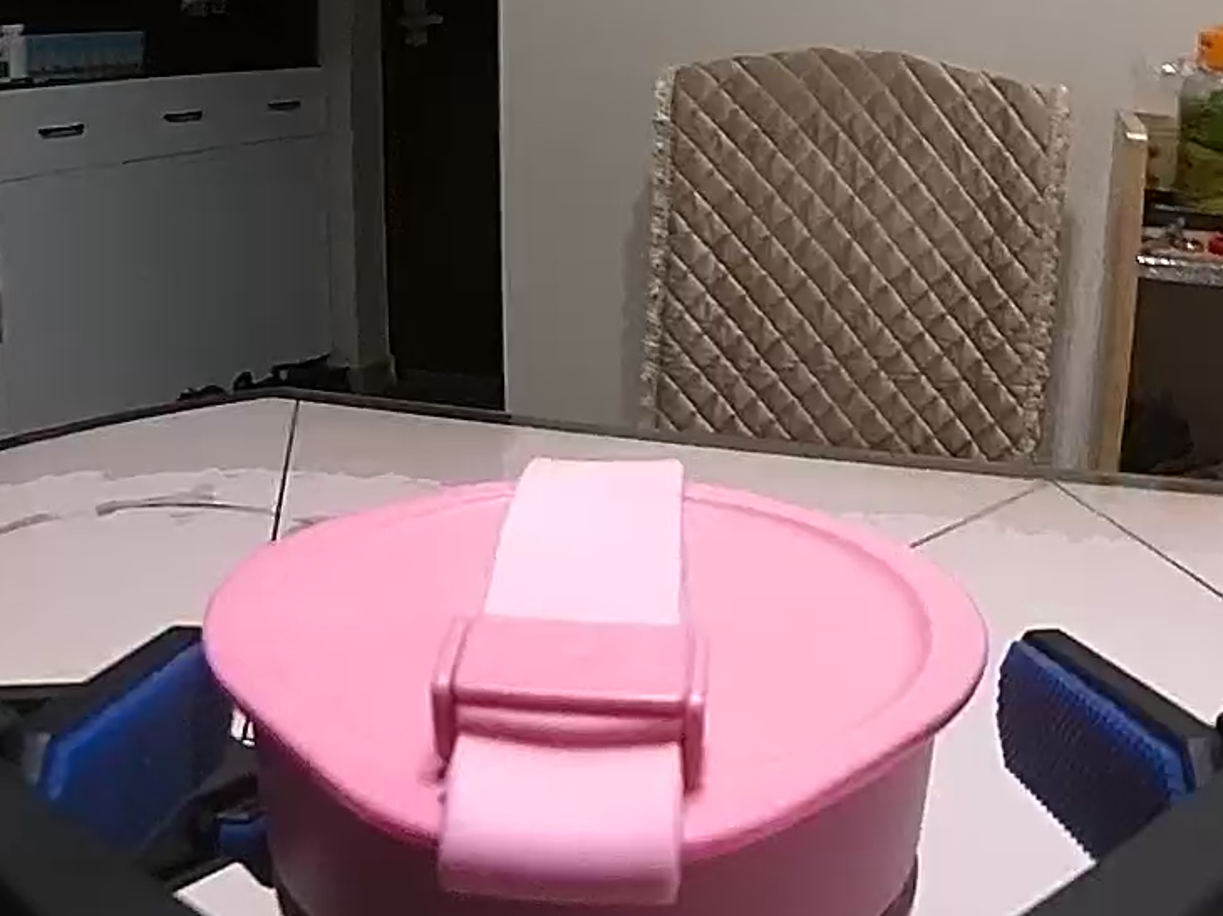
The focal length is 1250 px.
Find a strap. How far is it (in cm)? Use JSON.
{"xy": [572, 689], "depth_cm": 9.9}
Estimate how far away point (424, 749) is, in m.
0.103
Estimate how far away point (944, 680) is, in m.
0.114
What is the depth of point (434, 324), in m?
3.257
